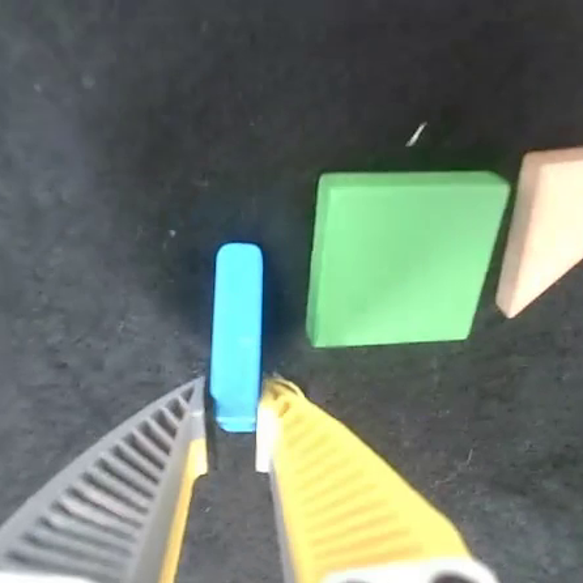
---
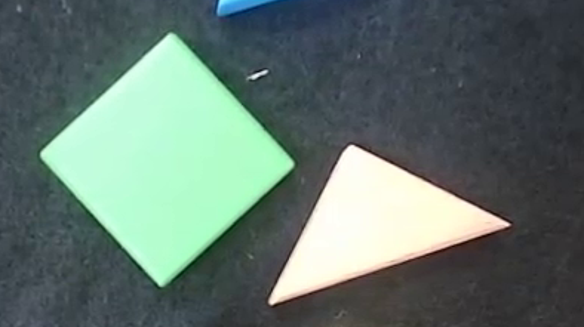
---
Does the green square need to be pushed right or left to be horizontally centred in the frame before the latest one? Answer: Left
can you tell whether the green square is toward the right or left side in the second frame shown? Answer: Left
